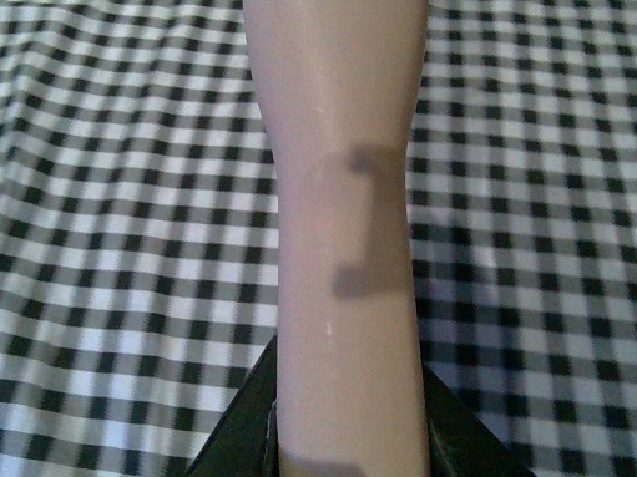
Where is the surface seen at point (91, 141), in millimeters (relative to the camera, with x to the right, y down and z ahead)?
(-130, -56, 278)

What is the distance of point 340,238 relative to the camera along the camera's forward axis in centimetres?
8.1

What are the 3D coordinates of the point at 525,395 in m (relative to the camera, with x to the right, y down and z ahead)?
(0.091, 0.069, 0.222)

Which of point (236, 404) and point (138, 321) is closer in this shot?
point (236, 404)

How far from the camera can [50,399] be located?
0.211 m

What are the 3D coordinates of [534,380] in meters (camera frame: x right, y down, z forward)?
(0.096, 0.064, 0.225)

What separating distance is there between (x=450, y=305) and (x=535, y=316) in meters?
0.040

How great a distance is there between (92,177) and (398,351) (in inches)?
9.45

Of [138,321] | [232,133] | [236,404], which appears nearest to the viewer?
[236,404]

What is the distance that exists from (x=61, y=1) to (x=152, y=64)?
0.090m

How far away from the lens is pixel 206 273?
24.3cm

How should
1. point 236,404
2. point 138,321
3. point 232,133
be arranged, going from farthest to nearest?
point 232,133, point 138,321, point 236,404

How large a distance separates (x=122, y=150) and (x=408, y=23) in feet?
0.721

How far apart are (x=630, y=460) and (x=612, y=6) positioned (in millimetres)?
281

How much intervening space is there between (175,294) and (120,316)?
0.028m

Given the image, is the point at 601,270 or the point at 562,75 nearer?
the point at 601,270

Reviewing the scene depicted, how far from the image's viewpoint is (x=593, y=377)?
226 mm

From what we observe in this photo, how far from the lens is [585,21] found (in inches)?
12.90

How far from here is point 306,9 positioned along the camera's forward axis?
93 millimetres

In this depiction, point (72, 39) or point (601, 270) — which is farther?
point (72, 39)

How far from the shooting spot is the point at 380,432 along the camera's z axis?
0.071 m

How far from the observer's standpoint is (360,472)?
69mm

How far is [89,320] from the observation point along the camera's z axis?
230 mm
